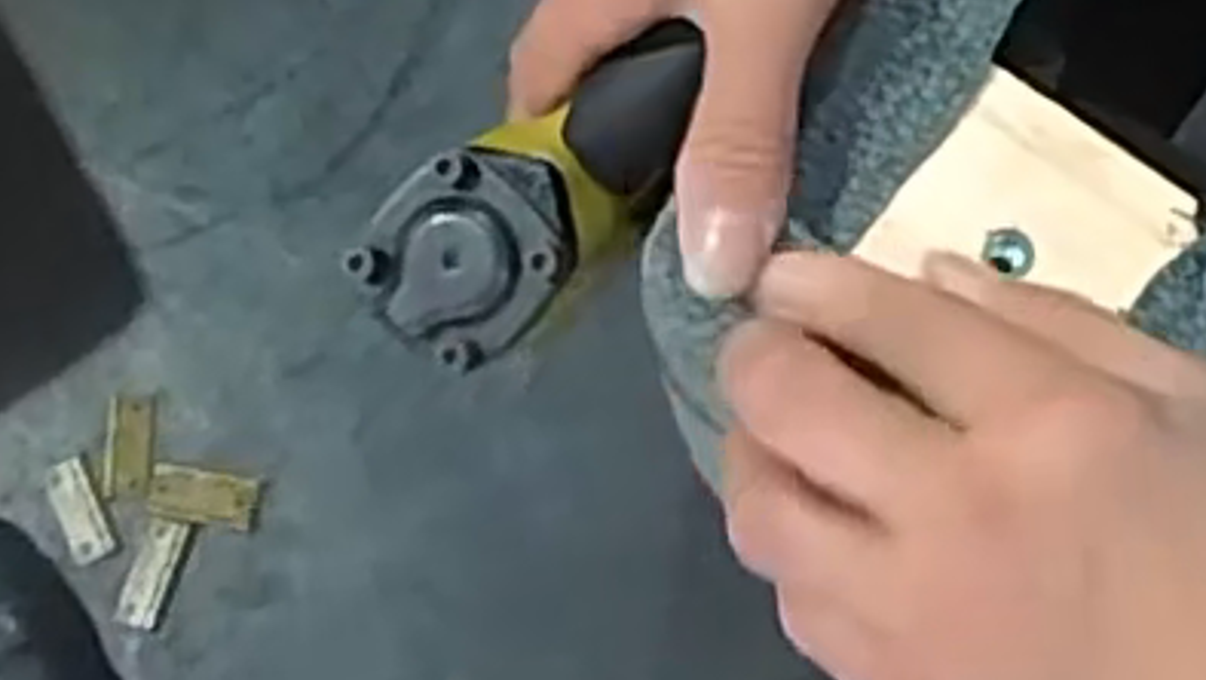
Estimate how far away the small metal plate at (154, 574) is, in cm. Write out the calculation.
Opposite edges: (174, 519), (129, 629)
Real span ≈ 5.8 cm
Span in the image = √((174 - 129)² + (629 - 519)²) = 119 px
Focal length ≈ 1700 px
Depth = focal length · real span / span in the image = 1700 · 5.8 / 119 = 82.9 cm
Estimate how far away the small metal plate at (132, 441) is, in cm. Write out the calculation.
Opposite edges: (127, 394), (125, 499)
Real span ≈ 5.1 cm
Span in the image = √((127 - 125)² + (499 - 394)²) = 105 px
Depth = focal length · real span / span in the image = 1700 · 5.1 / 105 = 82.6 cm
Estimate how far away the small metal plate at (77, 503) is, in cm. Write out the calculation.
Opposite edges: (60, 460), (99, 561)
Real span ≈ 5.3 cm
Span in the image = √((99 - 60)² + (561 - 460)²) = 108 px
Depth = focal length · real span / span in the image = 1700 · 5.3 / 108 = 83.4 cm
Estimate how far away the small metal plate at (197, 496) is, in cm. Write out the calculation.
Opposite edges: (146, 489), (260, 507)
Real span ≈ 5.7 cm
Span in the image = √((260 - 146)² + (507 - 489)²) = 115 px
Depth = focal length · real span / span in the image = 1700 · 5.7 / 115 = 84.3 cm
